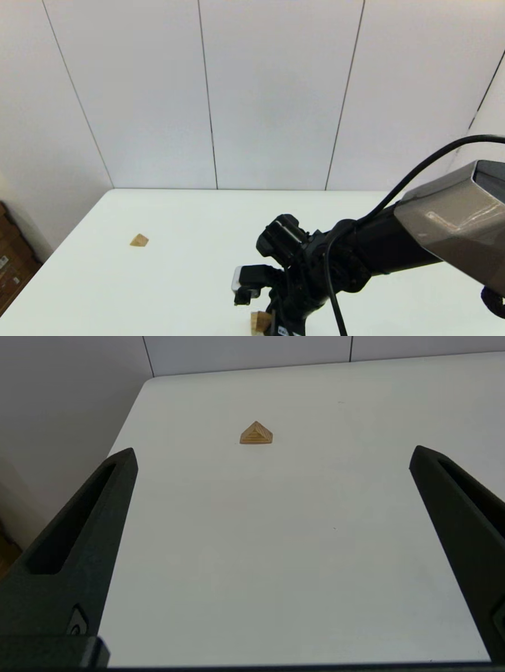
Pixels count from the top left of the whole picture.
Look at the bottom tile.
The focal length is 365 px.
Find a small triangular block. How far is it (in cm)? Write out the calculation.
Pixel: (257, 433)
Opposite edges: (242, 433), (271, 432)
Apparent size = √((271 - 242)² + (433 - 432)²) = 29 px
Actual size ≈ 4.4 cm
Distance = focal length × actual size / apparent size = 365 × 4.4 / 29 = 55.4 cm
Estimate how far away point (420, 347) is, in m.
0.705
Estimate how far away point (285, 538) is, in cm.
40.4
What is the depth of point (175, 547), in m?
0.404
